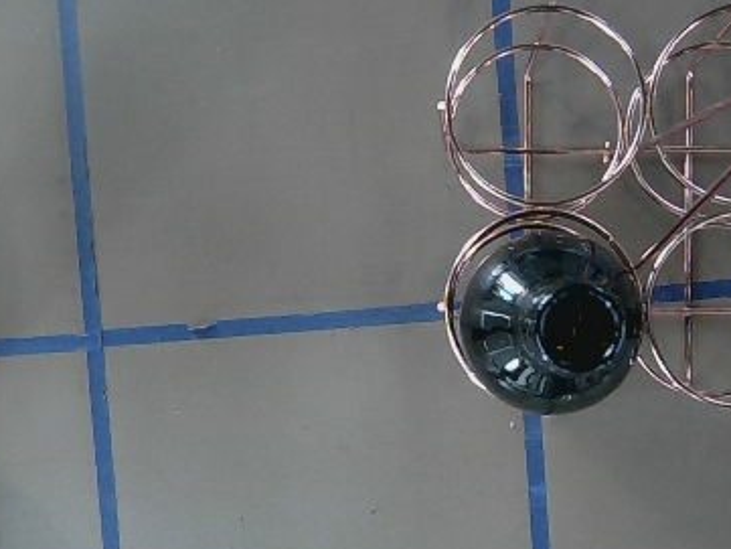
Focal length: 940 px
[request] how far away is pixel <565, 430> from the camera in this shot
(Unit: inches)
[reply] About 20.0 in
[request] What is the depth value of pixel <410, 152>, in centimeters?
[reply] About 52.5 cm
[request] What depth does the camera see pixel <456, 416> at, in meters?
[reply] About 0.517 m
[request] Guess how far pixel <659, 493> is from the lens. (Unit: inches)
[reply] About 19.7 in
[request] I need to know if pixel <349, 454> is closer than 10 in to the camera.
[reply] No
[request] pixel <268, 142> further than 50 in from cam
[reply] No
